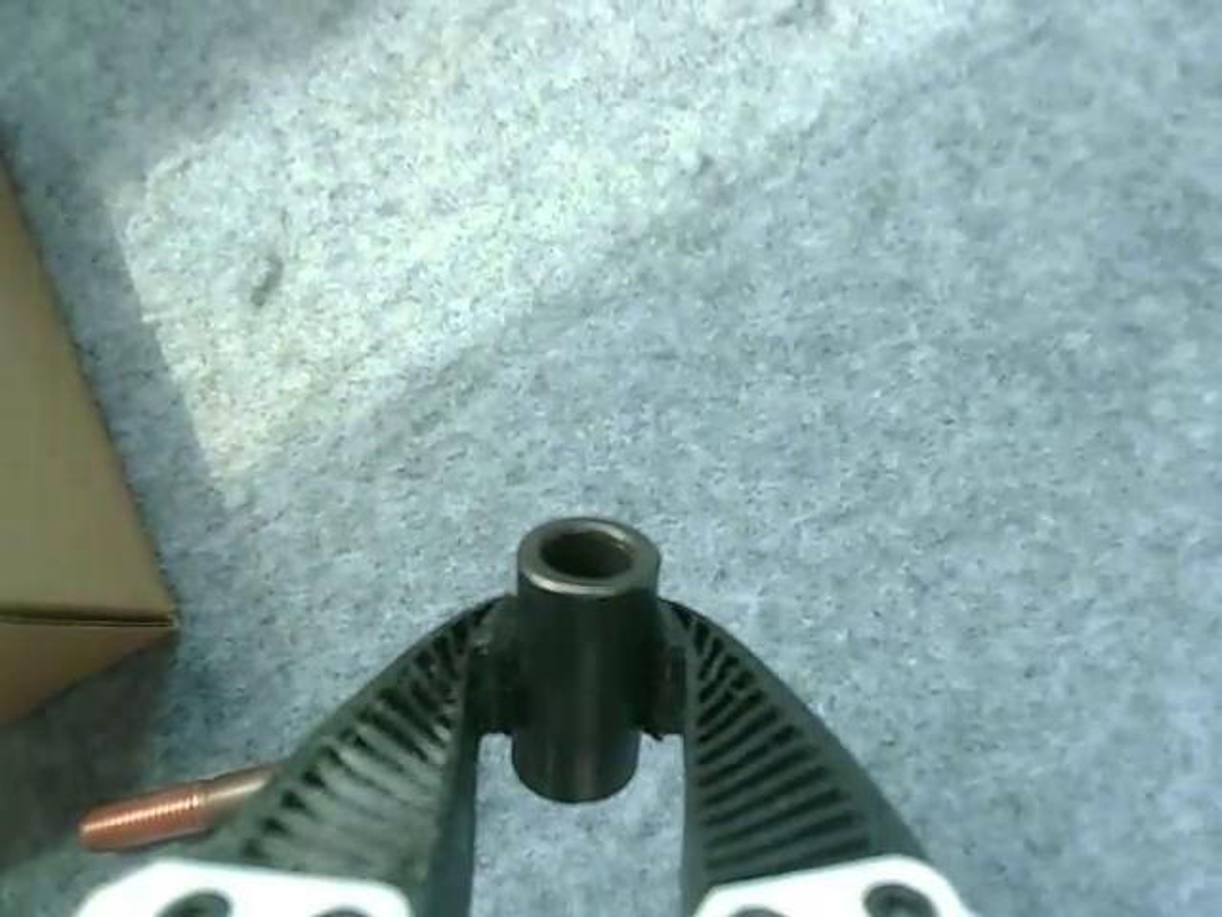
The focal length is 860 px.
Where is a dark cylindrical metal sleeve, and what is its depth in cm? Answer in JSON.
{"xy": [587, 619], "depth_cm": 11.0}
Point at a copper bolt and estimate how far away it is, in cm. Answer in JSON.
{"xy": [184, 810], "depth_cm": 16.7}
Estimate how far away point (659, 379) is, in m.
0.18
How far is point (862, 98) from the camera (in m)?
0.19
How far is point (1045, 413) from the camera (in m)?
0.17
